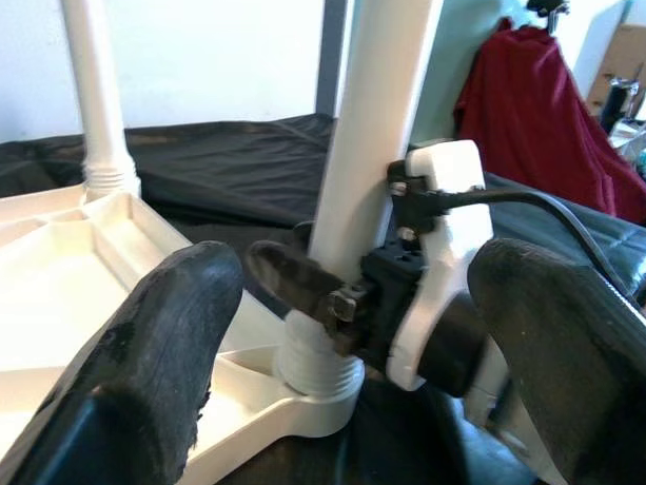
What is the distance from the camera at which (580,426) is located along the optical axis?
66mm

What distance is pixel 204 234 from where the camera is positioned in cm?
44.1

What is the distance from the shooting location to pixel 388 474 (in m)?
0.241

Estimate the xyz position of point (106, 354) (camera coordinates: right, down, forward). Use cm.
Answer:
(-3.1, 1.6, 6.0)

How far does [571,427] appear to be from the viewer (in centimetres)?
6.8

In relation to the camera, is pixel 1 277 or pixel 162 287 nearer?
pixel 162 287

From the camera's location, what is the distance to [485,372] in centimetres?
17.9

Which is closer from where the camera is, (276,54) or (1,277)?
(1,277)

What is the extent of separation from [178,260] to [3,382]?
0.764 ft

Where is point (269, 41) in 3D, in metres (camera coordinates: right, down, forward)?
(-0.108, -0.404, 0.849)

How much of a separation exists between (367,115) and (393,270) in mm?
69

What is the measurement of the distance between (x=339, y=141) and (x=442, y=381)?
11.6cm

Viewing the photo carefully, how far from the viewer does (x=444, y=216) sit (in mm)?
176

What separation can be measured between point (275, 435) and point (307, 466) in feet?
0.082

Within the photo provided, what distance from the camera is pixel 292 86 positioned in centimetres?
93.0

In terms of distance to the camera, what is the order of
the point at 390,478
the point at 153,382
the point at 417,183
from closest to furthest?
the point at 153,382 → the point at 417,183 → the point at 390,478

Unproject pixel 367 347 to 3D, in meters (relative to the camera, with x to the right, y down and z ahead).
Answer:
(0.022, 0.051, 0.207)

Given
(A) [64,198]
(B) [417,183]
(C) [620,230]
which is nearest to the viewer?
(B) [417,183]

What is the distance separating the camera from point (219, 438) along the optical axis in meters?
0.217

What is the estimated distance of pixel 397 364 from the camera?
0.195 m

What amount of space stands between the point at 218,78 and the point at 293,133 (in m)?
0.183

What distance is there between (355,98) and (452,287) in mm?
91

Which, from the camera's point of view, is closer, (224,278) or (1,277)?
(224,278)
